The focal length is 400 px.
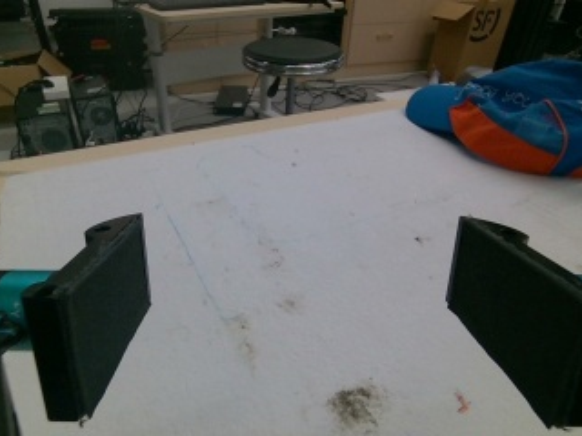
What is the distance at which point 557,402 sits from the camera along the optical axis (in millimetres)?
74

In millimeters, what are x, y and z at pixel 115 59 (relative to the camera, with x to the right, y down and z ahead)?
(-1128, -1022, 2442)

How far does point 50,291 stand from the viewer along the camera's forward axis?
64 mm

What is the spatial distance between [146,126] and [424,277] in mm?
1997

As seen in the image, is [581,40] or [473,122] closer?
[473,122]

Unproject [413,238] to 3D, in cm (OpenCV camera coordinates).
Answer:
(9.7, 1.7, 32.3)

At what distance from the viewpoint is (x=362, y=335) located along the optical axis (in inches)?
9.47

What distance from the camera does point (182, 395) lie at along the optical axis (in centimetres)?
20.1

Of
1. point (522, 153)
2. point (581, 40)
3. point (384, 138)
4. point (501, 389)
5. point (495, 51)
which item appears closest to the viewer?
point (501, 389)

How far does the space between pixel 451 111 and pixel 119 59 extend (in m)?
2.521

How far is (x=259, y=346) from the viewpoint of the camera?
0.752ft

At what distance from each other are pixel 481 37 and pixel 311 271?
9.891 feet

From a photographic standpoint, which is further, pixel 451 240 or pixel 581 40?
pixel 581 40

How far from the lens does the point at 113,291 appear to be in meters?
0.079

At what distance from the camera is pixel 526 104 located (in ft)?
1.470

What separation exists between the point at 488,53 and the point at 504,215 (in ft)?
9.648

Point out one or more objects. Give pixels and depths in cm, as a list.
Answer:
- cap (533, 115): 40.9 cm

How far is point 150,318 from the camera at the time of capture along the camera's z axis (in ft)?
0.782
